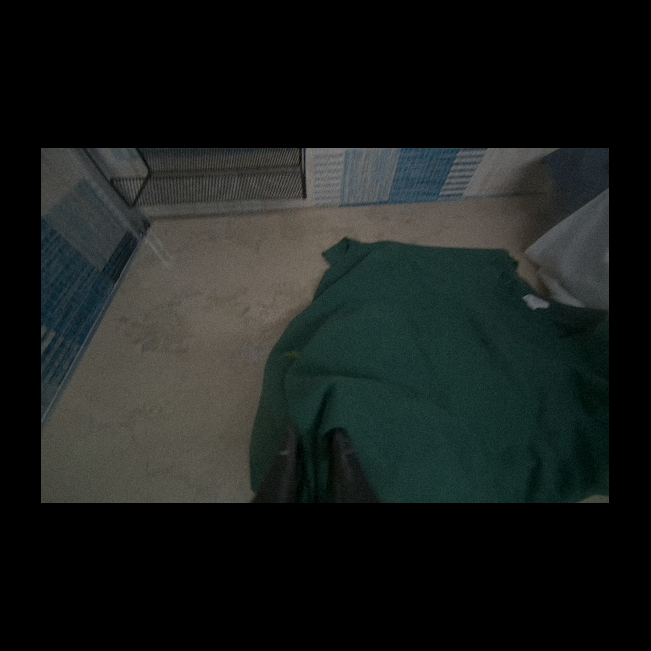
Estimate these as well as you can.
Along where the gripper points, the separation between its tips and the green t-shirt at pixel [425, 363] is 15.3 centimeters.
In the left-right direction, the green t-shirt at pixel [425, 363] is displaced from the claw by 15.4 centimeters right.
